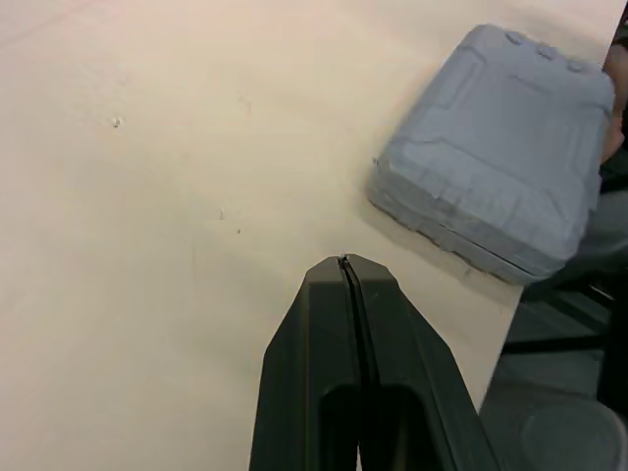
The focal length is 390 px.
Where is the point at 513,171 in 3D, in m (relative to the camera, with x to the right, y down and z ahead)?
(0.114, -0.037, 0.217)

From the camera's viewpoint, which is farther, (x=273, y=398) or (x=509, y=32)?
(x=509, y=32)

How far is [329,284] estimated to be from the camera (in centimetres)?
7.4

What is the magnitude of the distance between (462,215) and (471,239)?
1.8cm

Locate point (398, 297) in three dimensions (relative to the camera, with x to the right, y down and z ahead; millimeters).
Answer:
(16, 11, 71)

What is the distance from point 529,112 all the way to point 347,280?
23.5 cm

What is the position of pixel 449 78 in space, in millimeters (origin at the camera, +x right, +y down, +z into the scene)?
(92, -107, 257)

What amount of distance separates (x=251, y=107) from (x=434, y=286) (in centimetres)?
17.0

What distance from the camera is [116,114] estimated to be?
0.862 ft

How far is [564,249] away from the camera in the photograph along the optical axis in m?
0.200

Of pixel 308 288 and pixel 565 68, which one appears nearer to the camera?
pixel 308 288

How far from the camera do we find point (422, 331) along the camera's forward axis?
65 millimetres

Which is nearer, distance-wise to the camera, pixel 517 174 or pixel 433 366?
pixel 433 366

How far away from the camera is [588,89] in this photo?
26.9 centimetres

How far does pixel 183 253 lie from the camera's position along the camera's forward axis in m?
0.219

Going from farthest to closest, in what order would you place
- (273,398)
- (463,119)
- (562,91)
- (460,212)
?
(562,91) > (463,119) > (460,212) > (273,398)

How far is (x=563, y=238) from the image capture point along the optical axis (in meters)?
0.201

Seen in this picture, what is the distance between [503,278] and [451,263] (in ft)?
0.104

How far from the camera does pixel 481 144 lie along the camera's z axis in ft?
0.735

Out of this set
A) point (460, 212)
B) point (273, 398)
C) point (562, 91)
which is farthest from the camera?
point (562, 91)

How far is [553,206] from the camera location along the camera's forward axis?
20.8 cm

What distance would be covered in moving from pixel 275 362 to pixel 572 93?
0.988 feet

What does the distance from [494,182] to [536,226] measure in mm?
32
